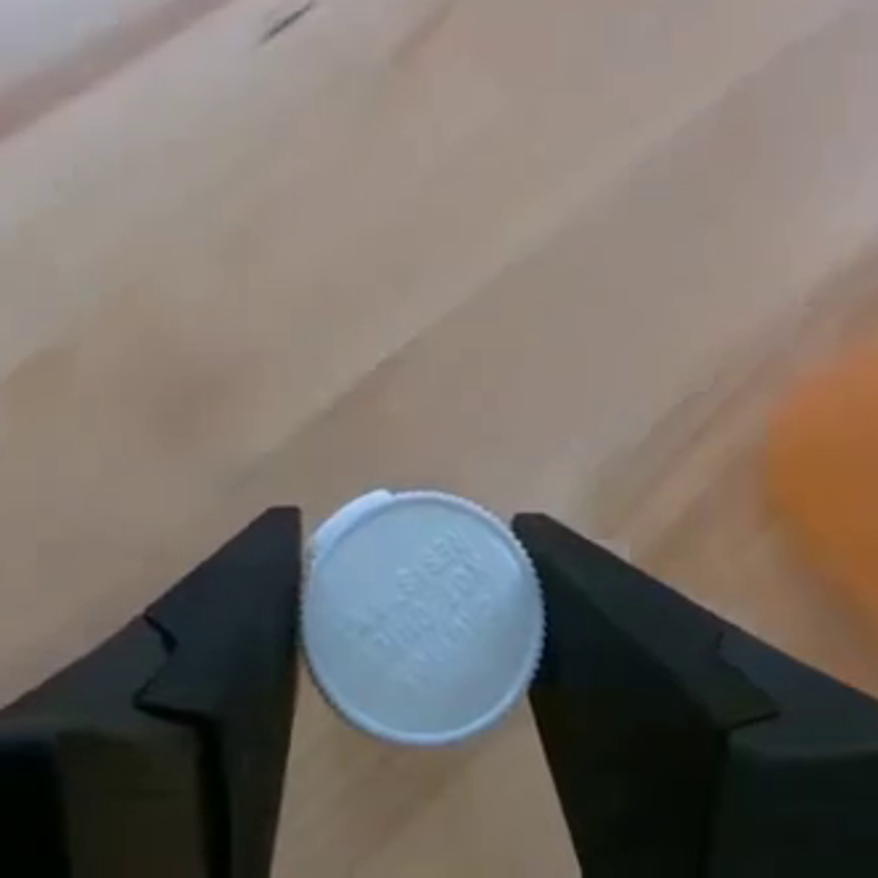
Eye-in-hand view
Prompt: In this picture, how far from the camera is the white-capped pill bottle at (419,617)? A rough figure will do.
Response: 9 centimetres

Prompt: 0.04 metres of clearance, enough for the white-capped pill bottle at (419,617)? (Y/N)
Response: Y

